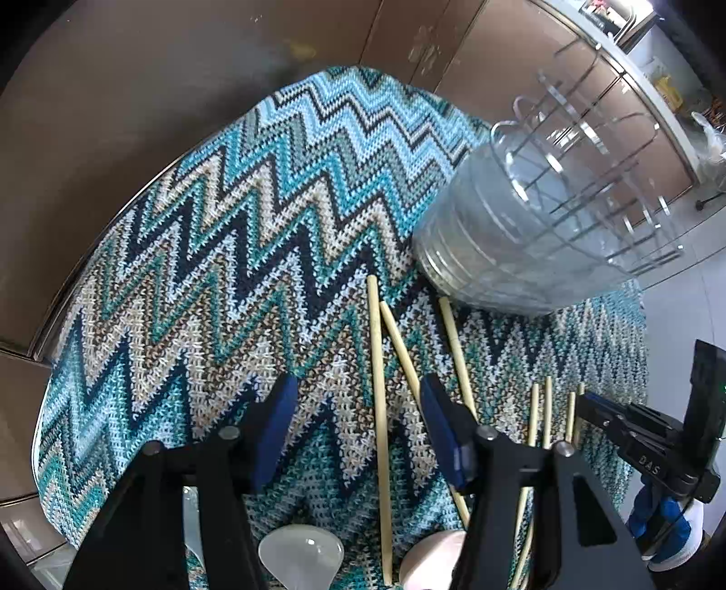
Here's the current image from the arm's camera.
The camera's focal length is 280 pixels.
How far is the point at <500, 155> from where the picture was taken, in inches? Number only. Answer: 3.6
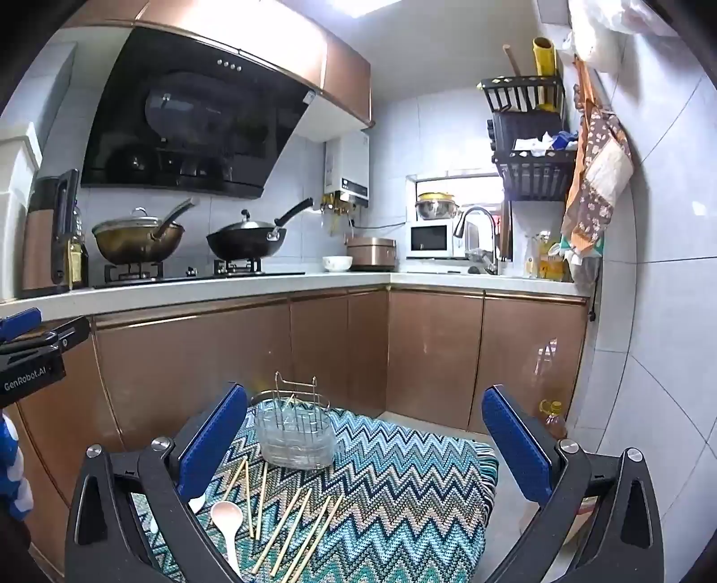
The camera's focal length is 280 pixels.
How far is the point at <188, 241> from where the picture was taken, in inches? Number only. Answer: 39.6
